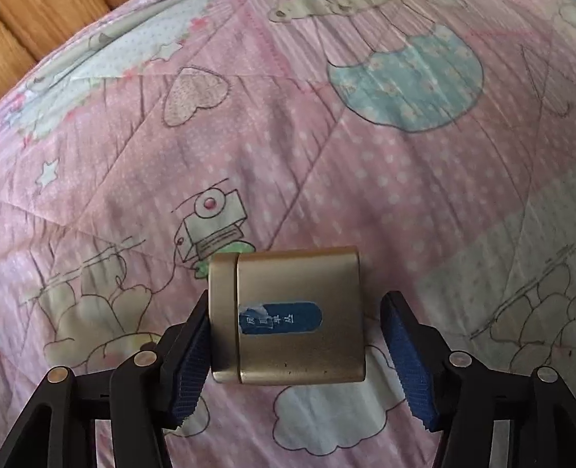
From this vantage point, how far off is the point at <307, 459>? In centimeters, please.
approximately 12.2 cm

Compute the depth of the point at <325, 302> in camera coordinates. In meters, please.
approximately 0.099 m

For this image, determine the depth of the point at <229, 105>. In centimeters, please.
approximately 17.6 cm

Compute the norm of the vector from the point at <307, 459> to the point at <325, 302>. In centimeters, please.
approximately 8.8 cm

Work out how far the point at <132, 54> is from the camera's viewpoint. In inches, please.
approximately 8.1 in

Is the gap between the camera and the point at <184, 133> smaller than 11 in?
yes

